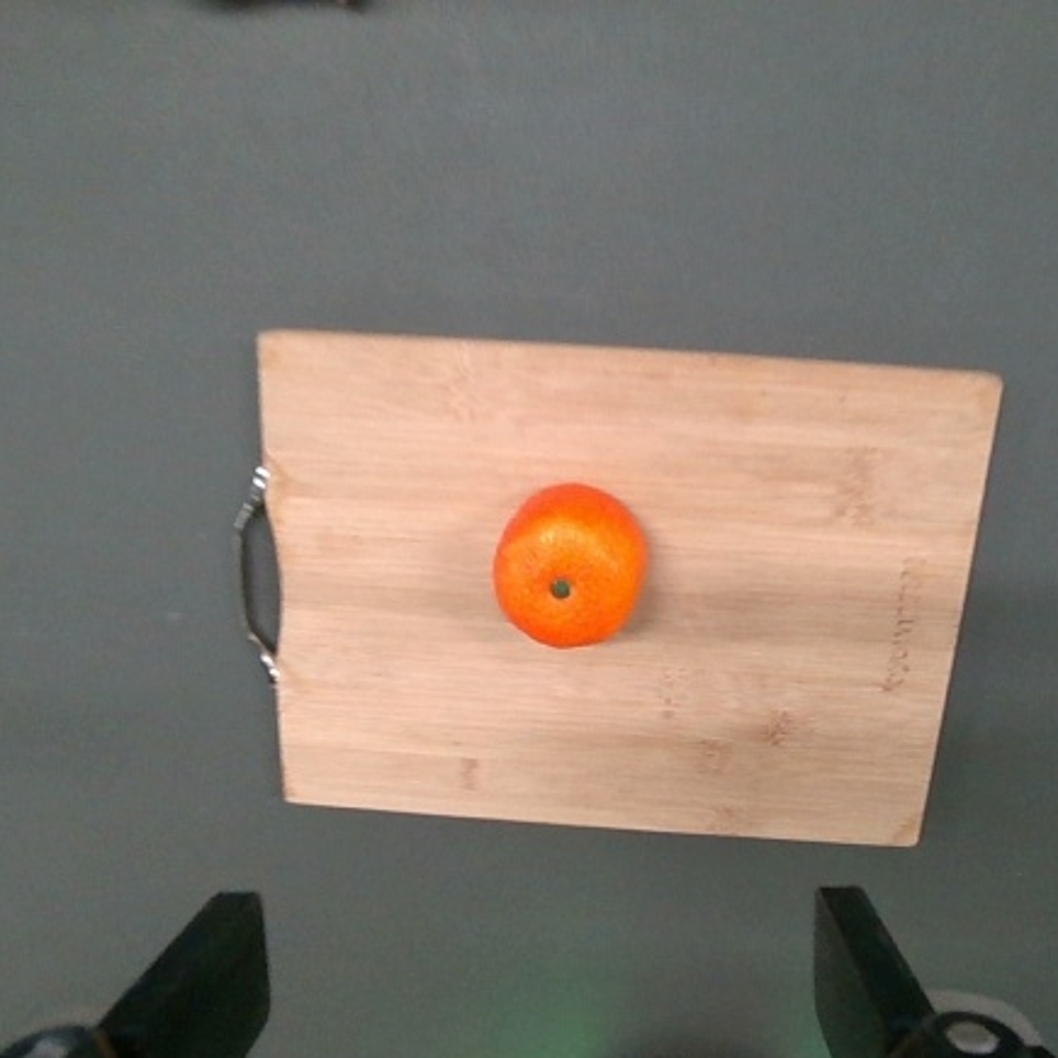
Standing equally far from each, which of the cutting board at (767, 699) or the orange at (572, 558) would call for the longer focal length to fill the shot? the orange
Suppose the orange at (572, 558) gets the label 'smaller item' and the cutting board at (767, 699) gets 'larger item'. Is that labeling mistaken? no
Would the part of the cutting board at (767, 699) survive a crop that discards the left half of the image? yes
